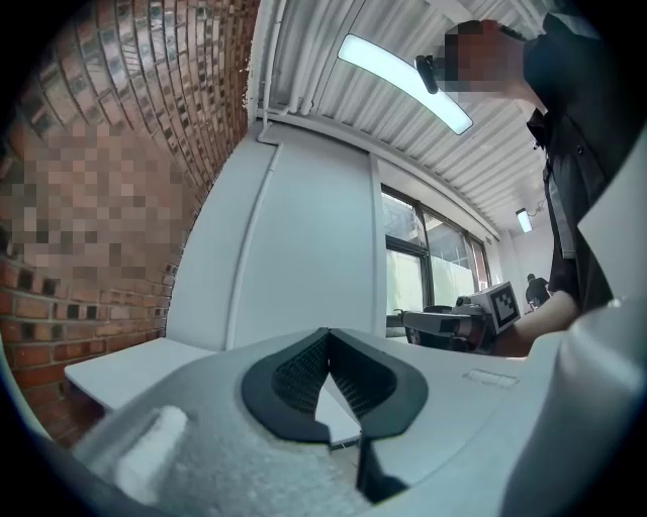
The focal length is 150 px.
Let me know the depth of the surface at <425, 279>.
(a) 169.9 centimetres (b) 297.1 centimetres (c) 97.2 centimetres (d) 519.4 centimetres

(a)

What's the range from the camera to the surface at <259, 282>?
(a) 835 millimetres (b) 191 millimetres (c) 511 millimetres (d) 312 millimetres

(a)

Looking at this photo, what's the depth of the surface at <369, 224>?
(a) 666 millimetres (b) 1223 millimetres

(b)

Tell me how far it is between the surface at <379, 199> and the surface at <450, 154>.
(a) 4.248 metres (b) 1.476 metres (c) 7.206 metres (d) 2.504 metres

(b)

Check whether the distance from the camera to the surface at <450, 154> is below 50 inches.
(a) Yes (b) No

(b)

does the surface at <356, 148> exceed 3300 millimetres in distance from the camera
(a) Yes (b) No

(b)

